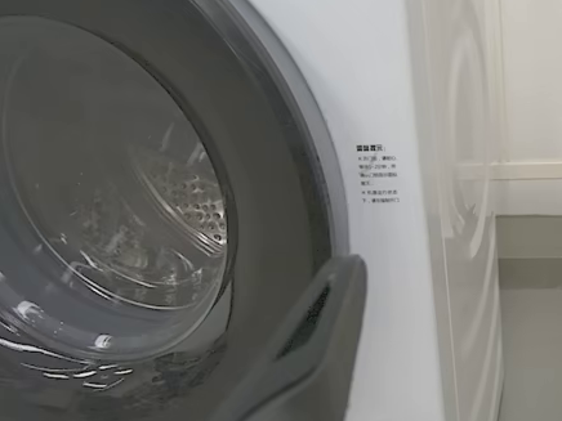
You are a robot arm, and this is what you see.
shallower of point (311, 125) and point (507, 80): point (311, 125)
Euclidean point (169, 289)–point (126, 220) (cm): 7.5
depth offset point (549, 175) relative to point (126, 220) (cm): 68.9
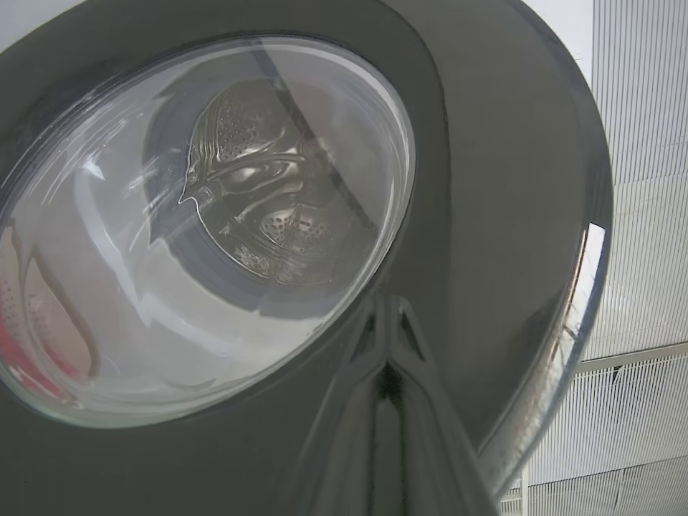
shallower of point (643, 42) and point (645, 351): point (643, 42)
Euclidean point (610, 431)–point (687, 270) (cm): 95.9
depth offset point (679, 421) relative to point (679, 218) (cm): 31.7
